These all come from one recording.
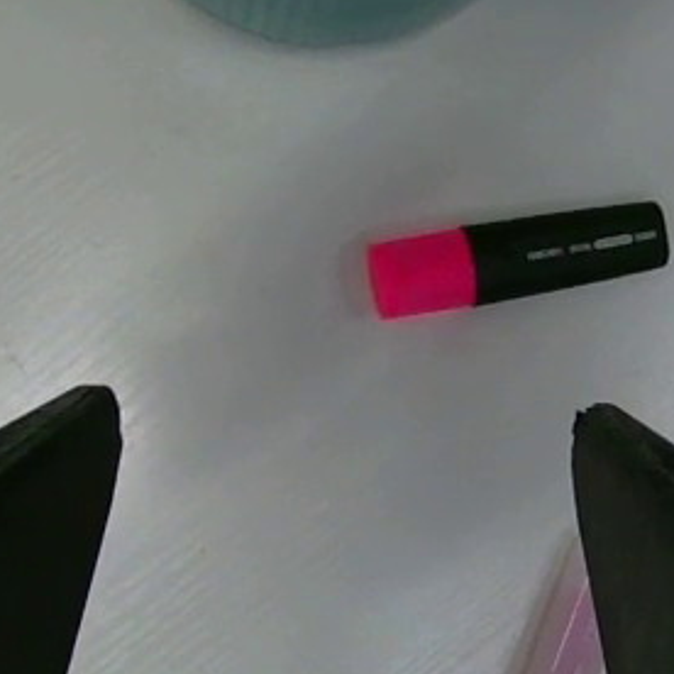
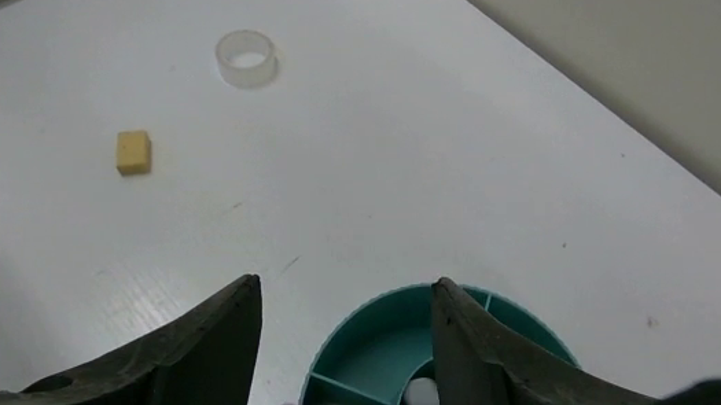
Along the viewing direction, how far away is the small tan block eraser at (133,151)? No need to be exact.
roughly 41 cm
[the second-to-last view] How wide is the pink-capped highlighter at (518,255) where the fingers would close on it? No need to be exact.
roughly 3 cm
